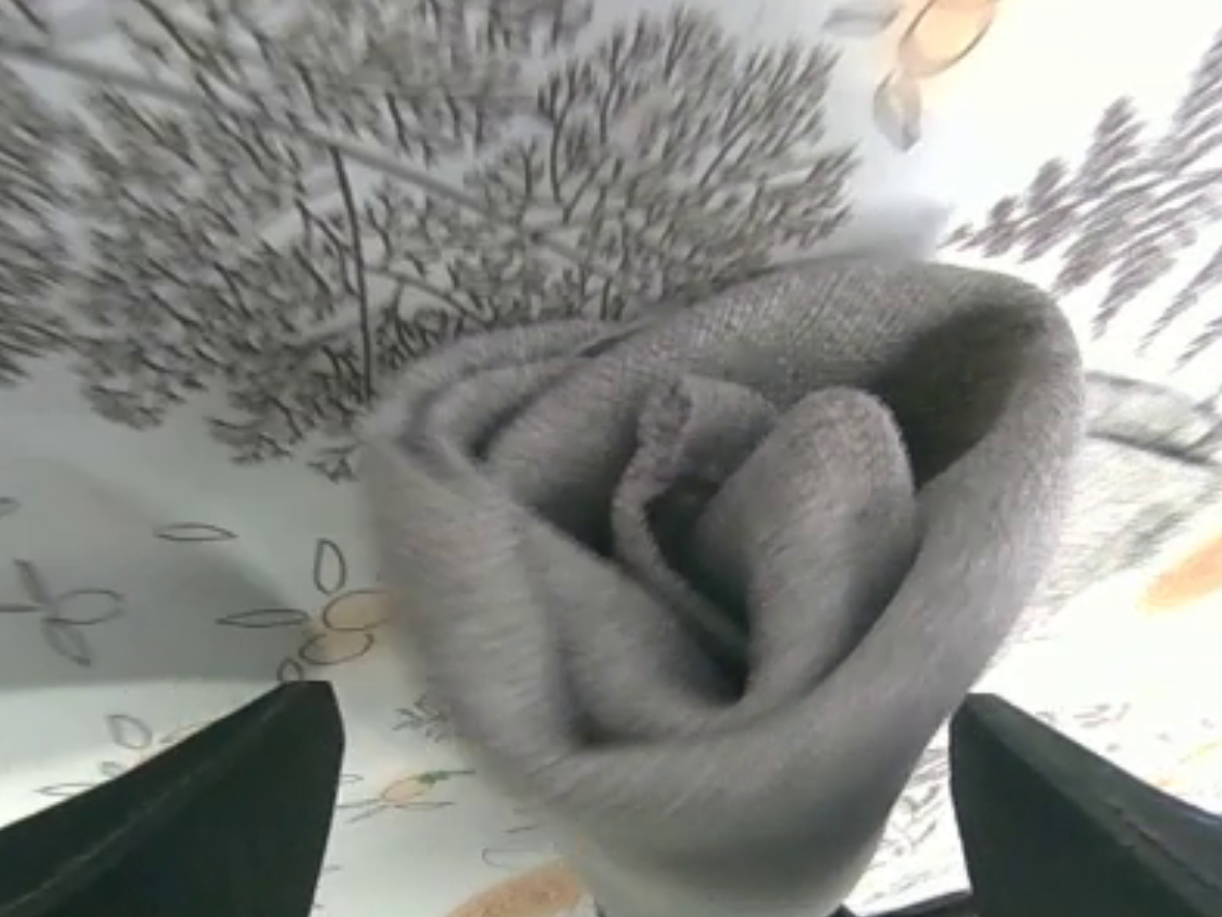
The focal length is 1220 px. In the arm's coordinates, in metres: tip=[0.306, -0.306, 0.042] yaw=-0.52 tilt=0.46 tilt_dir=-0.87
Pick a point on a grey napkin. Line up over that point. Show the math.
Grey napkin: at (713, 548)
Where the gripper would land: (571, 577)
Error right in the picture ≈ 0.008 m
Error up in the picture ≈ 0.034 m
Picture right, in the arm's axes = (cos(yaw), sin(yaw)) = (cos(-0.52), sin(-0.52)) = (0.868, -0.497)
Picture up, in the arm's axes = (-sin(yaw), cos(yaw)) = (0.497, 0.868)
Move = error right × picture right + error up × picture up = 0.008 × (0.868, -0.497) + 0.034 × (0.497, 0.868) = (0.024, 0.026) m
Target = tip + move = (0.306, -0.306) + (0.024, 0.026) = (0.330, -0.280) m
Distance to move = √(0.024² + 0.026²) = 0.035 m
Already lined up (within 0.02 m)? 0.035 ≥ 0.02, so no
